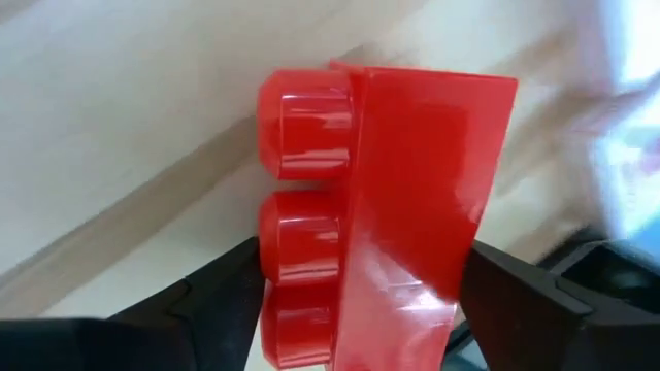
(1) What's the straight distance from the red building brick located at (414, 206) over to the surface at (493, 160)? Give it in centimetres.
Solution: Approximately 2.4 centimeters
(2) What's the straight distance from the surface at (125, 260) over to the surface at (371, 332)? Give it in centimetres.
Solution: Approximately 7.5 centimeters
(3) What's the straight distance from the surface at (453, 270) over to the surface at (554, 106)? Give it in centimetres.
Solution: Approximately 9.5 centimeters
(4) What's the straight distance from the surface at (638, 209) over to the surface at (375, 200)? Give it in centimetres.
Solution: Approximately 15.3 centimeters
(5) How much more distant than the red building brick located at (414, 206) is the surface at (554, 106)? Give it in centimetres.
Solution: Approximately 5.6 centimeters
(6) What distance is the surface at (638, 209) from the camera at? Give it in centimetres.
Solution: Approximately 15.6 centimeters
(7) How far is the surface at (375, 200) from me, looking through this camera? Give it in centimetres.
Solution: Approximately 8.2 centimeters
